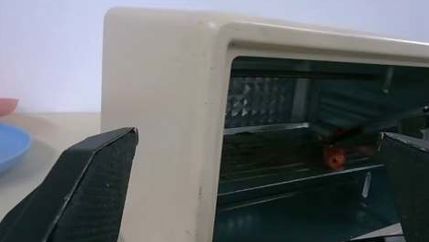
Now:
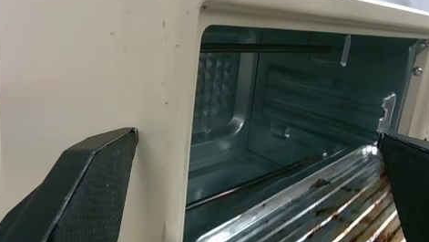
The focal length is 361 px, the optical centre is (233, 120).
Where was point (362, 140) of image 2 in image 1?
hidden
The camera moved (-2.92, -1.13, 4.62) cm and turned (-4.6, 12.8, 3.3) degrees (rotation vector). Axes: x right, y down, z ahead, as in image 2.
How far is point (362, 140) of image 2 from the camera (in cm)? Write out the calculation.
Same point in image 1: hidden, so can't triangulate
Depth by eye ≈ 36.2 cm
